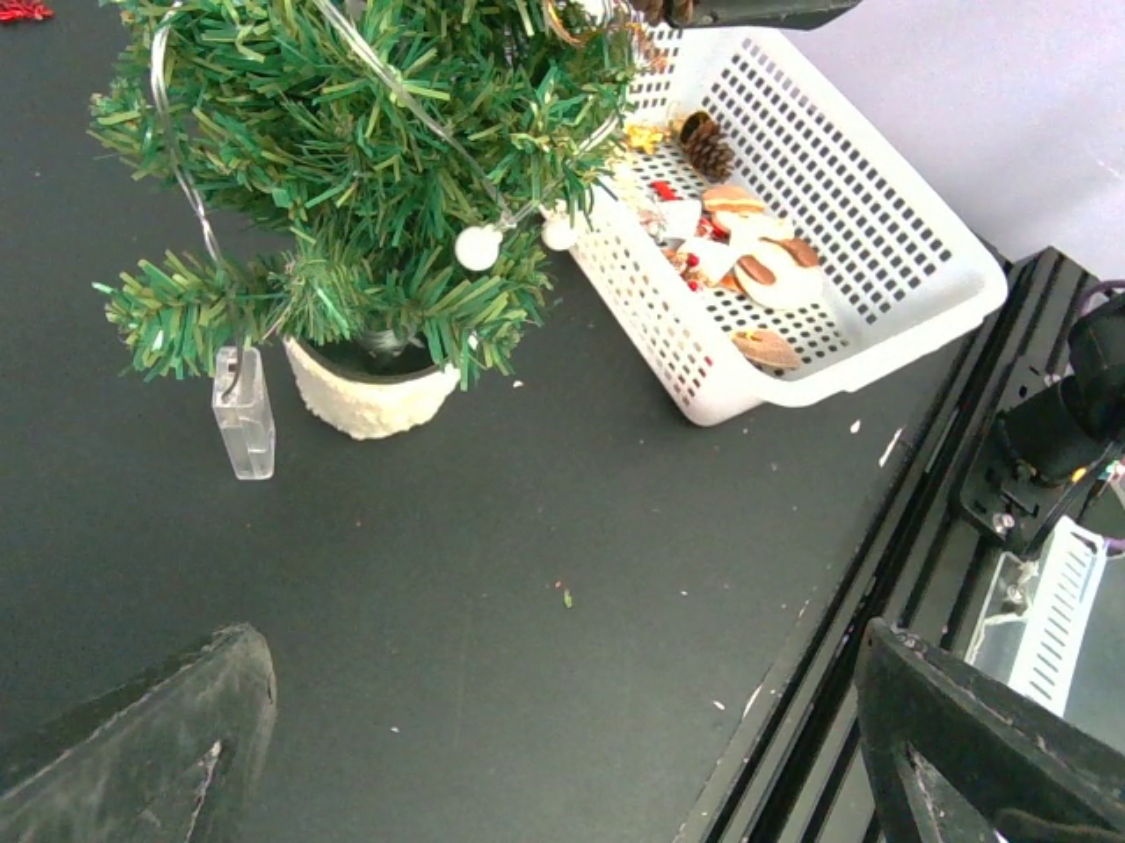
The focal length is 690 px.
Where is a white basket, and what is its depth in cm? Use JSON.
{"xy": [916, 281], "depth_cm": 50.9}
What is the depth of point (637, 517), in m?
0.41
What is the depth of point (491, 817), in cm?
31.3
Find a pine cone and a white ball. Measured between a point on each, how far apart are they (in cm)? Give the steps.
Pine cone: pixel (709, 153), depth ≈ 57.9 cm
White ball: pixel (479, 244), depth ≈ 24.2 cm
Offset across the image ≈ 22.6 cm
Depth offset = 57.9 − 24.2 = 33.7 cm
Distance = √(offset across the image² + depth offset²) = √(22.6² + 33.7²) = 40.6 cm
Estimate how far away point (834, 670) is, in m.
0.40
